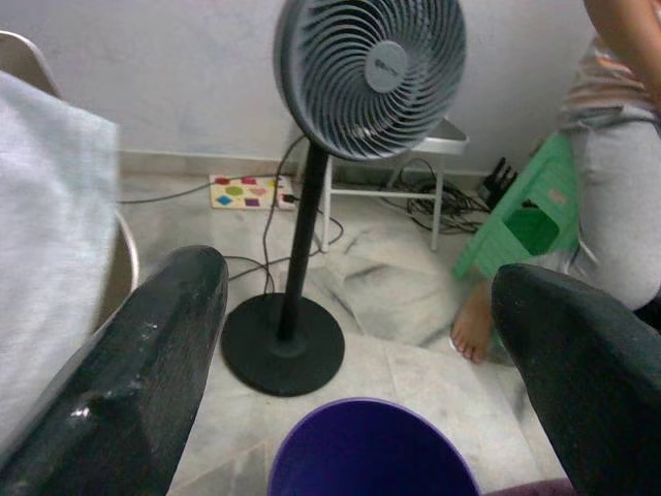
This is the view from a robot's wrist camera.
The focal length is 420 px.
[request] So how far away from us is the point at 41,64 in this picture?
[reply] approximately 28.4cm
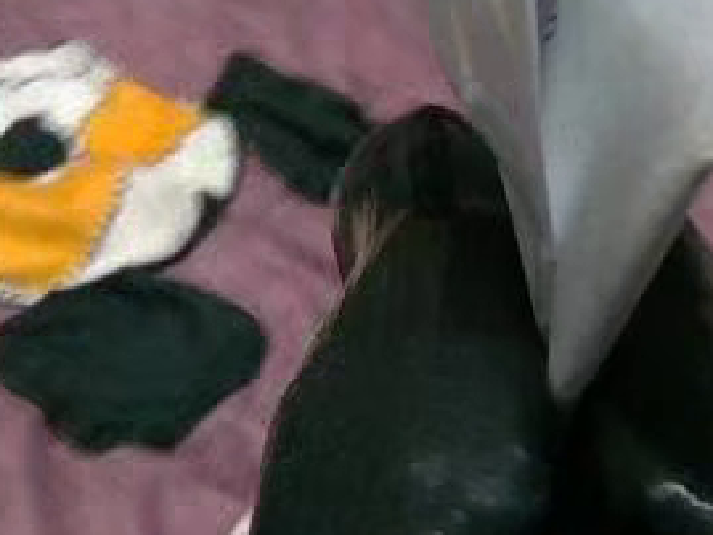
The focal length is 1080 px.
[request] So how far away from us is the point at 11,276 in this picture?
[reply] approximately 44.7cm
